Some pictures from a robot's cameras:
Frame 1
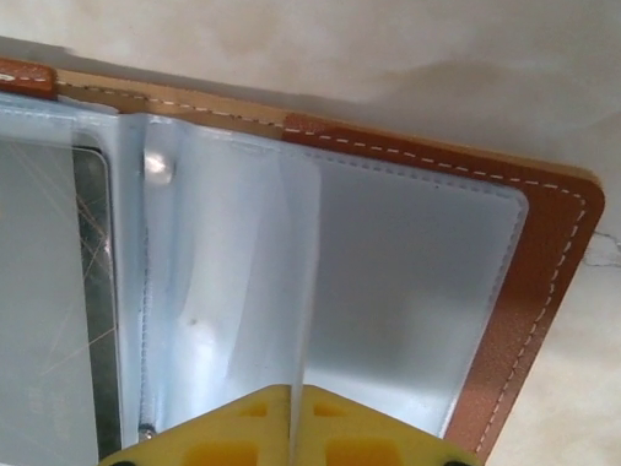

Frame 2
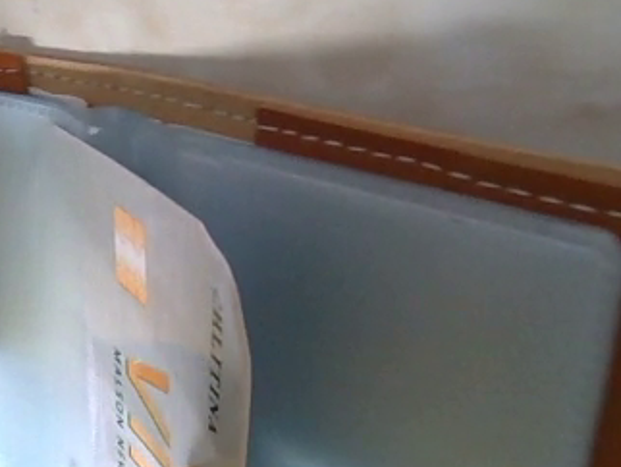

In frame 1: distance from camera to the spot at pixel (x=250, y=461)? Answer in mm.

70 millimetres.

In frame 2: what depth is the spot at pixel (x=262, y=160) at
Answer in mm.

99 millimetres.

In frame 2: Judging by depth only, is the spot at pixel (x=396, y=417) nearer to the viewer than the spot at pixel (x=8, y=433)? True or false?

True.

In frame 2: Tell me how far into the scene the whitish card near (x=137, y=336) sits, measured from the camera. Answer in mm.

104 millimetres.

